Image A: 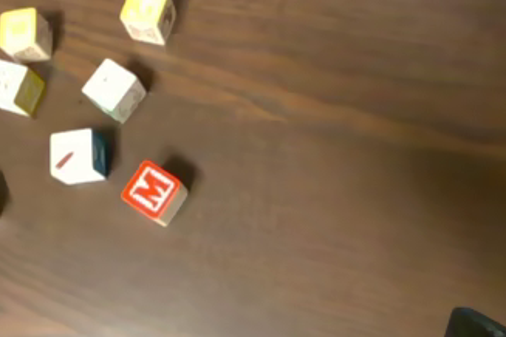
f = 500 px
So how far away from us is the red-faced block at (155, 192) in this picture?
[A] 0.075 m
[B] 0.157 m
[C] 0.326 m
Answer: [C] 0.326 m
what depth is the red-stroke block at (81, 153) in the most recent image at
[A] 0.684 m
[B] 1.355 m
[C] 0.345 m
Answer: [C] 0.345 m
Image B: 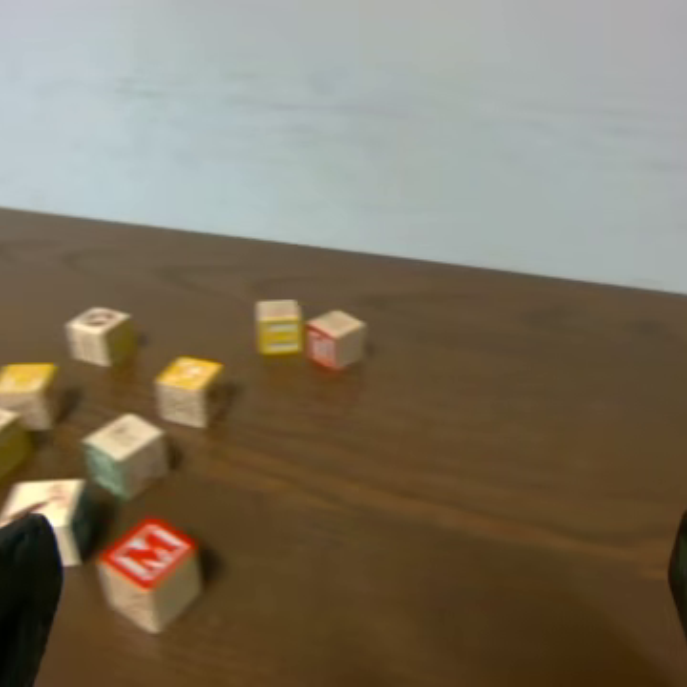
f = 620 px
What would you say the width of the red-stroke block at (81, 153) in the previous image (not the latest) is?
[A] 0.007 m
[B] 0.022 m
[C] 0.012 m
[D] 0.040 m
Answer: [D] 0.040 m
